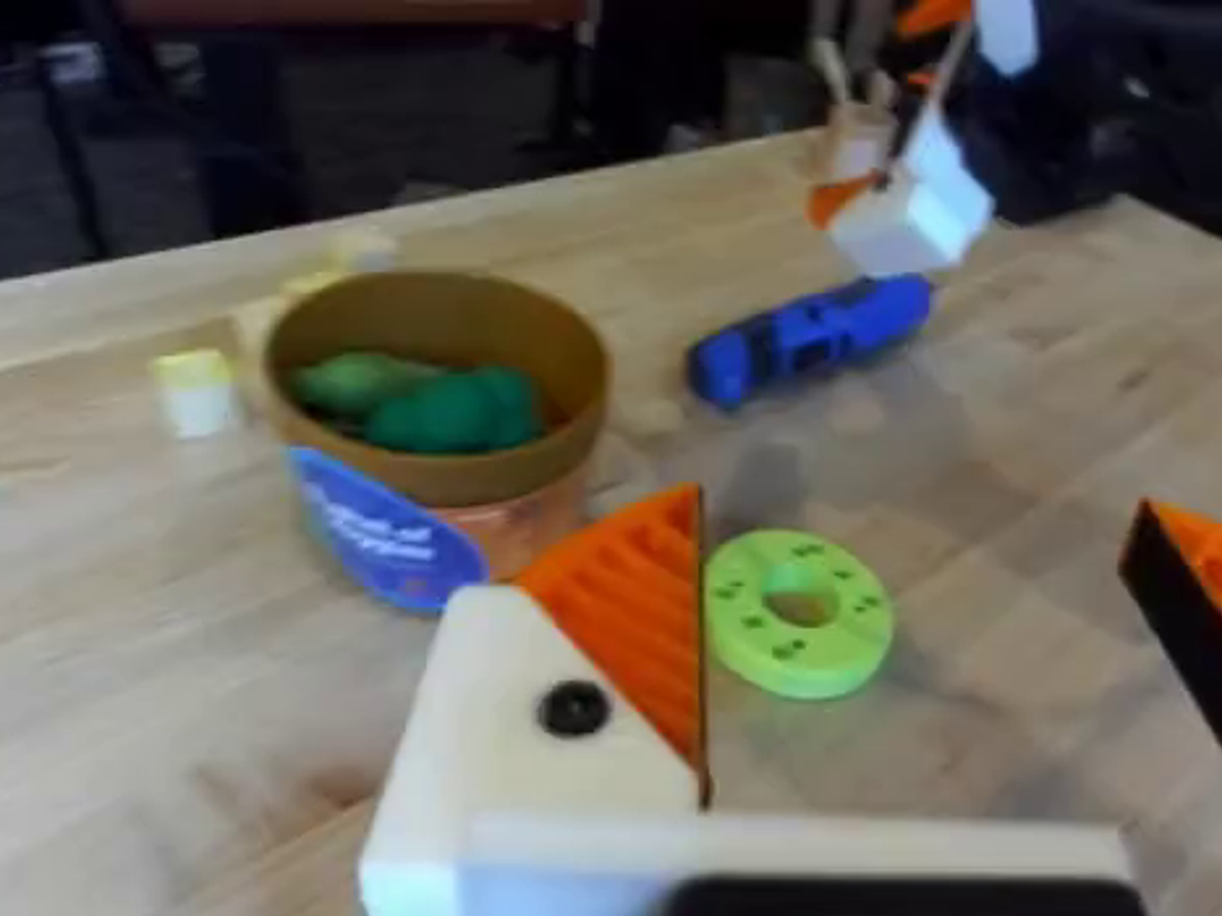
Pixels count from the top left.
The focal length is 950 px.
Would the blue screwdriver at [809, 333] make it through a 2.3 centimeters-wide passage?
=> no
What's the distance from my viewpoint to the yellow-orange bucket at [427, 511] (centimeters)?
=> 36.4 centimeters
